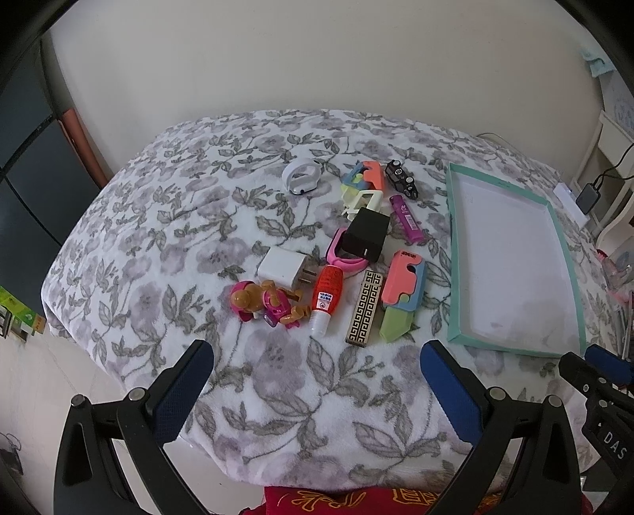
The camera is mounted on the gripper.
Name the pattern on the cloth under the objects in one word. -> Floral
Estimate how far from the lens the point at (x=232, y=419) is. -> 20.0 centimetres
Can you tell how far the gold patterned bar seen at (x=365, y=310) is from the camera? -> 23.7 centimetres
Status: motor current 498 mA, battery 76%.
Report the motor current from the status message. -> 498 mA
If you measured straight from the black block seen at (x=365, y=235) to the white charger seen at (x=281, y=267) with a ruler, what would you get? -> 9.4 centimetres
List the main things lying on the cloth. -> There is a roll of white tape, a toy car, a purple tube, a black block, a white charger, a small toy figure, a red bottle, a patterned bar, some colourful toy pieces and a white tray with a green rim.
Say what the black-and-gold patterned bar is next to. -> The black-and-gold patterned bar is next to a red bottle with a white cap.
